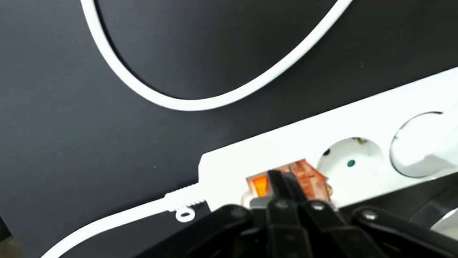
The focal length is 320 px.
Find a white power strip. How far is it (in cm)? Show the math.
Location: (370, 119)
Edge pixels: (345, 105), (375, 196)
Apparent span = sqrt((375 - 345)**2 + (196 - 105)**2) = 96 px
Physical span ~ 5.9 cm
Depth = focal length * physical span / apparent span = 320 * 5.9 / 96 = 19.7 cm
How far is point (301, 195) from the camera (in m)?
0.141
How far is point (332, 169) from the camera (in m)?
0.191
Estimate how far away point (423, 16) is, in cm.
18.9
